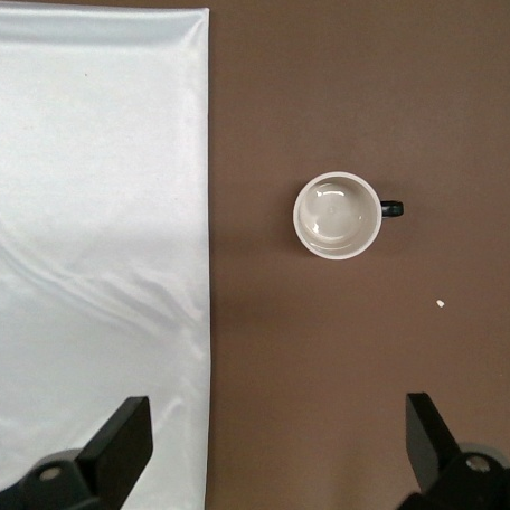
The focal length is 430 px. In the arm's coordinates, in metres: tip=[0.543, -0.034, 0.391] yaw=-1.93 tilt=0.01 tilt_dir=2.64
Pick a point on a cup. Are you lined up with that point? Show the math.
Cup: at (339, 210)
Where the gripper would land: (297, 250)
Error right in the picture ~ 0.054 m
Error up in the picture ~ 0.050 m
Picture right, in the arm's axes = (cos(yaw), sin(yaw)) = (cos(-1.93), sin(-1.93)) = (-0.352, -0.936)
Picture up, in the arm's axes = (-sin(yaw), cos(yaw)) = (0.936, -0.352)
Move = error right * picture right + error up * picture up = 0.054 * (-0.352, -0.936) + 0.050 * (0.936, -0.352) = (0.028, -0.068) m
Goal = tip + move = (0.543, -0.034) + (0.028, -0.068) = (0.571, -0.102) m
Distance to move = sqrt(0.028**2 + (-0.068)**2) = 0.074 m
Lined up (within 0.02 m)? 0.074 >= 0.02, so no
